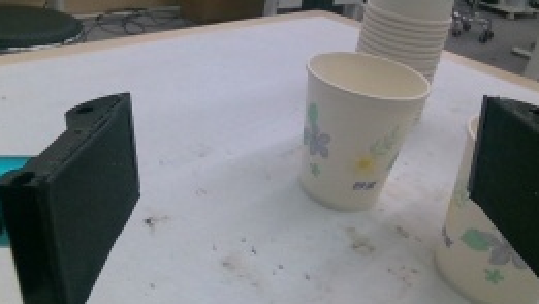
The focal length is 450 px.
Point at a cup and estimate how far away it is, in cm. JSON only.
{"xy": [374, 104], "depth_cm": 23.3}
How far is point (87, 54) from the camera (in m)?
0.438
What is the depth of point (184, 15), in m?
2.900
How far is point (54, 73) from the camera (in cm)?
39.1
